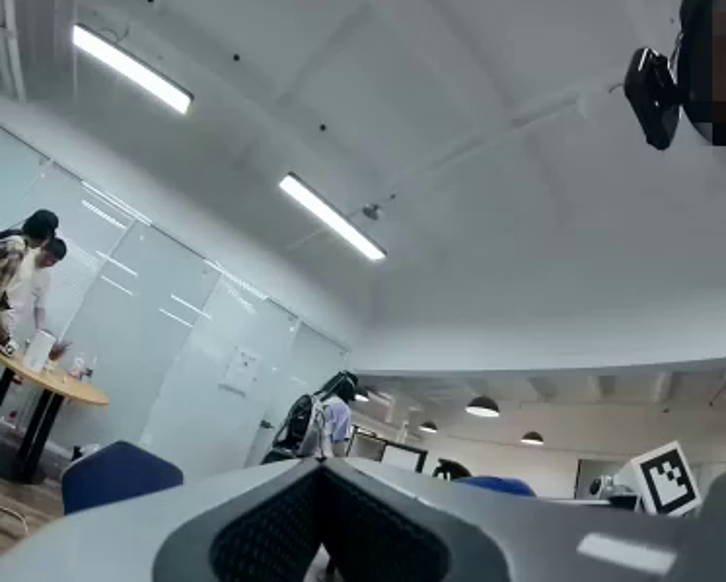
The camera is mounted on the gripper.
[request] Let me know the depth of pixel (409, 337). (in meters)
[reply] Pixel (409, 337) sits about 3.744 m away.
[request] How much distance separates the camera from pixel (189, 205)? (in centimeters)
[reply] Depth: 288.3 cm.
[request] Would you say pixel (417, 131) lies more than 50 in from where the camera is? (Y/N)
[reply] Y
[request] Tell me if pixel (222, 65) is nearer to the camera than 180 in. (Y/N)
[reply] Y
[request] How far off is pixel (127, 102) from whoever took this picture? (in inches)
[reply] 94.8 in.
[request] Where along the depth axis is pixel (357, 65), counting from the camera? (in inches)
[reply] Roughly 89.1 in.
